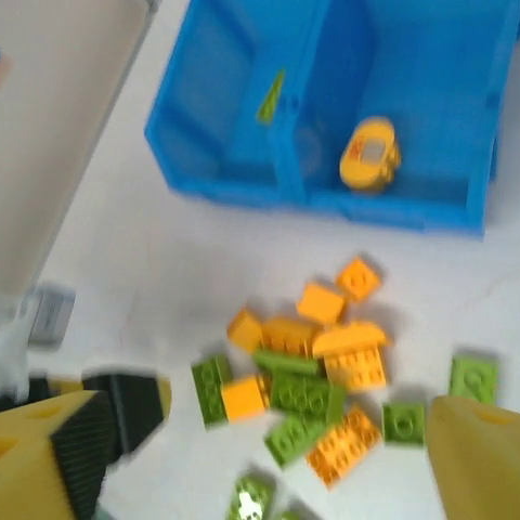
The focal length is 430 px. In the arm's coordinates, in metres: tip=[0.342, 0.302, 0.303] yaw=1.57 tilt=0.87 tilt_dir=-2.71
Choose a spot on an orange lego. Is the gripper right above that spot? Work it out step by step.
Orange lego: at (359, 281)
Where the gripper would land: (425, 399)
Offset right in the image ≈ -0.046 m
Offset up in the image ≈ 0.101 m
Image right, in the arm's axes = (cos(yaw), sin(yaw)) = (cos(1.57), sin(1.57)) = (0.001, 1.000)
Image up, in the arm's axes = (-sin(yaw), cos(yaw)) = (-1.000, 0.001)
Move = offset right · image right + offset up · image up = -0.046 · (0.001, 1.000) + 0.101 · (-1.000, 0.001) = (-0.101, -0.046) m
Goal = tip + move = (0.342, 0.302) + (-0.101, -0.046) = (0.241, 0.256) m
Length of the move = √((-0.101)² + (-0.046)²) = 0.111 m
Lined up (within 0.02 m)? 0.111 ≥ 0.02, so no
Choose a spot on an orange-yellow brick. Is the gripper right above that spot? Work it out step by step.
Orange-yellow brick: at (342, 449)
Where the gripper would land: (425, 399)
Offset right in the image ≈ -0.065 m
Offset up in the image ≈ -0.038 m
Image right, in the arm's axes = (cos(yaw), sin(yaw)) = (cos(1.57), sin(1.57)) = (0.001, 1.000)
Image up, in the arm's axes = (-sin(yaw), cos(yaw)) = (-1.000, 0.001)
Move = offset right · image right + offset up · image up = -0.065 · (0.001, 1.000) + (-0.038) · (-1.000, 0.001) = (0.038, -0.065) m
Goal = tip + move = (0.342, 0.302) + (0.038, -0.065) = (0.380, 0.237) m
Length of the move = √(0.038² + (-0.065)²) = 0.075 m
Lined up (within 0.02 m)? 0.075 ≥ 0.02, so no
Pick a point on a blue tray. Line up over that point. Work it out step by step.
Blue tray: at (424, 64)
Where the gripper would land: (425, 399)
Offset right in the image ≈ 0.031 m
Offset up in the image ≈ 0.311 m
Image right, in the arm's axes = (cos(yaw), sin(yaw)) = (cos(1.57), sin(1.57)) = (0.001, 1.000)
Image up, in the arm's axes = (-sin(yaw), cos(yaw)) = (-1.000, 0.001)
Move = offset right · image right + offset up · image up = 0.031 · (0.001, 1.000) + 0.311 · (-1.000, 0.001) = (-0.311, 0.031) m
Goal = tip + move = (0.342, 0.302) + (-0.311, 0.031) = (0.031, 0.333) m
Length of the move = √((-0.311)² + 0.031²) = 0.313 m
Lined up already (within 0.02 m)? 0.313 ≥ 0.02, so no
